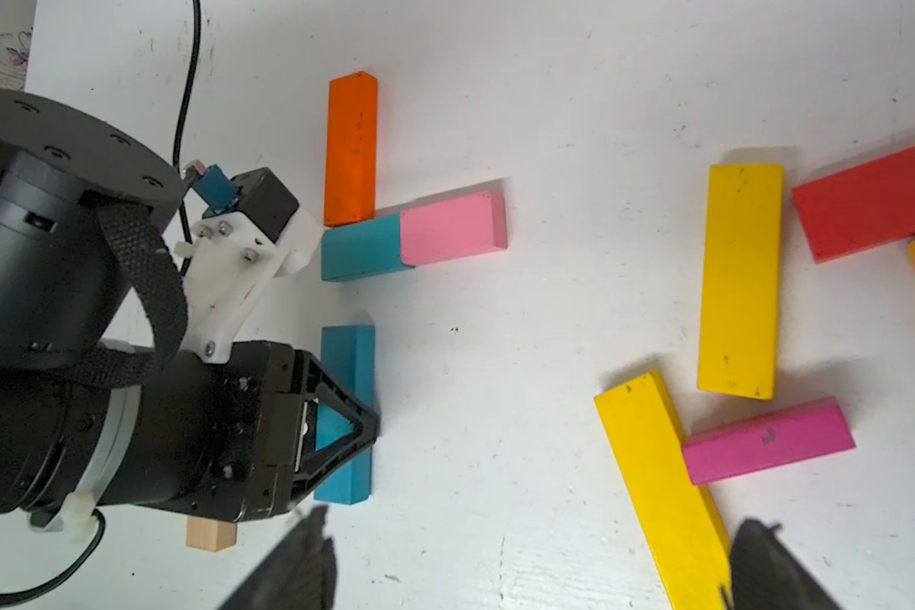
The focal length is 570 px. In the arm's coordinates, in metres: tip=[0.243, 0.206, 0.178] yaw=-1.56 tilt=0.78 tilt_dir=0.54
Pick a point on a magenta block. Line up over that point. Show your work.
Magenta block: at (767, 438)
Spot straight below the gripper: (696, 431)
Gap right in the image ≈ 0.027 m
Gap up in the image ≈ 0.001 m
Image right, in the arm's axes = (cos(yaw), sin(yaw)) = (cos(-1.56), sin(-1.56)) = (0.011, -1.000)
Image up, in the arm's axes = (-sin(yaw), cos(yaw)) = (1.000, 0.011)
Move = gap right × image right + gap up × image up = 0.027 × (0.011, -1.000) + 0.001 × (1.000, 0.011) = (0.001, -0.027) m
Goal = tip + move = (0.243, 0.206) + (0.001, -0.027) = (0.244, 0.179) m
Distance to move = √(0.001² + (-0.027)²) = 0.027 m
Lined up before moving (within 0.02 m)? 0.027 ≥ 0.02, so no
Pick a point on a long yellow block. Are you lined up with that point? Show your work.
Long yellow block: at (662, 494)
Spot straight below the gripper: (696, 431)
Gap right in the image ≈ -0.015 m
Gap up in the image ≈ -0.025 m
Image right, in the arm's axes = (cos(yaw), sin(yaw)) = (cos(-1.56), sin(-1.56)) = (0.011, -1.000)
Image up, in the arm's axes = (-sin(yaw), cos(yaw)) = (1.000, 0.011)
Move = gap right × image right + gap up × image up = -0.015 × (0.011, -1.000) + (-0.025) × (1.000, 0.011) = (-0.025, 0.015) m
Goal = tip + move = (0.243, 0.206) + (-0.025, 0.015) = (0.218, 0.221) m
Distance to move = √((-0.025)² + 0.015²) = 0.029 m
Lined up (within 0.02 m)? 0.029 ≥ 0.02, so no
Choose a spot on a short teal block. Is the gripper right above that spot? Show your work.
Short teal block: at (362, 249)
Spot straight below the gripper: (696, 431)
Gap right in the image ≈ -0.180 m
Gap up in the image ≈ 0.080 m
Image right, in the arm's axes = (cos(yaw), sin(yaw)) = (cos(-1.56), sin(-1.56)) = (0.011, -1.000)
Image up, in the arm's axes = (-sin(yaw), cos(yaw)) = (1.000, 0.011)
Move = gap right × image right + gap up × image up = -0.180 × (0.011, -1.000) + 0.080 × (1.000, 0.011) = (0.078, 0.181) m
Goal = tip + move = (0.243, 0.206) + (0.078, 0.181) = (0.321, 0.387) m
Distance to move = √(0.078² + 0.181²) = 0.197 m
Lined up (within 0.02 m)? 0.197 ≥ 0.02, so no
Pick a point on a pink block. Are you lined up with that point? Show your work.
Pink block: at (454, 228)
Spot straight below the gripper: (696, 431)
Gap right in the image ≈ -0.118 m
Gap up in the image ≈ 0.087 m
Image right, in the arm's axes = (cos(yaw), sin(yaw)) = (cos(-1.56), sin(-1.56)) = (0.011, -1.000)
Image up, in the arm's axes = (-sin(yaw), cos(yaw)) = (1.000, 0.011)
Move = gap right × image right + gap up × image up = -0.118 × (0.011, -1.000) + 0.087 × (1.000, 0.011) = (0.086, 0.119) m
Goal = tip + move = (0.243, 0.206) + (0.086, 0.119) = (0.329, 0.325) m
Distance to move = √(0.086² + 0.119²) = 0.147 m
Lined up (within 0.02 m)? 0.147 ≥ 0.02, so no
